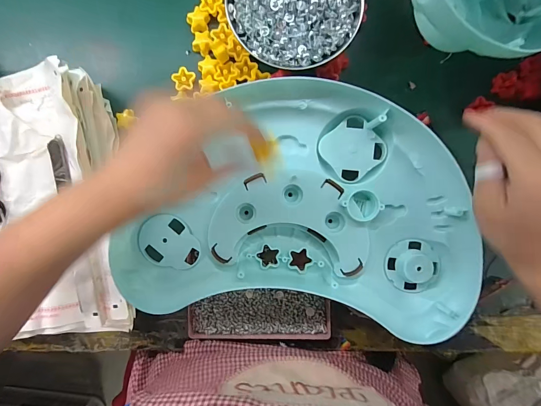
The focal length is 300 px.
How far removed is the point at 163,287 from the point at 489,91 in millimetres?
410

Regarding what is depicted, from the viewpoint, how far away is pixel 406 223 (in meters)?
0.324

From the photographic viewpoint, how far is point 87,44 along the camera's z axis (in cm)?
34.8

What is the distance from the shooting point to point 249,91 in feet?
0.941

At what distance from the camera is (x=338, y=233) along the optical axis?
0.317 m

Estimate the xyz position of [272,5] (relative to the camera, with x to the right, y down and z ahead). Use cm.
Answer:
(0.1, -20.2, 31.3)

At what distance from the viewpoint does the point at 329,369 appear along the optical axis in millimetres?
281

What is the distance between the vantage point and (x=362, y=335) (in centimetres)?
36.9

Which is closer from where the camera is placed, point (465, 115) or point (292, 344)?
point (465, 115)

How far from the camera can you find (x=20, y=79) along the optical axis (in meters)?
0.317

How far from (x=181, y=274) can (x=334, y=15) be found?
1.005ft

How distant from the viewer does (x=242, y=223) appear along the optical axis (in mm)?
312

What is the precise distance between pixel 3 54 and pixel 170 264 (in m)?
0.329

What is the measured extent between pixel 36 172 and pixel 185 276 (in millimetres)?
213

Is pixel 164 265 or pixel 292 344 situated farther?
pixel 292 344

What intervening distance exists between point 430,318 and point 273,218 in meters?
0.176

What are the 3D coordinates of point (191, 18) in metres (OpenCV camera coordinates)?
(-0.091, -0.209, 0.337)

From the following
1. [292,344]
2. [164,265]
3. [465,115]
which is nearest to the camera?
[465,115]

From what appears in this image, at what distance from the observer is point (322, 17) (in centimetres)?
31.9

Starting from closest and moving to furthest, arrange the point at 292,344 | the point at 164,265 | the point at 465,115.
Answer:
the point at 465,115, the point at 164,265, the point at 292,344

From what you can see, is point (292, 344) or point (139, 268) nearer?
point (139, 268)

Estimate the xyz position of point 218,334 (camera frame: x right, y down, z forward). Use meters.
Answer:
(-0.060, 0.152, 0.346)

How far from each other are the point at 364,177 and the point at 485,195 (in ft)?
0.319
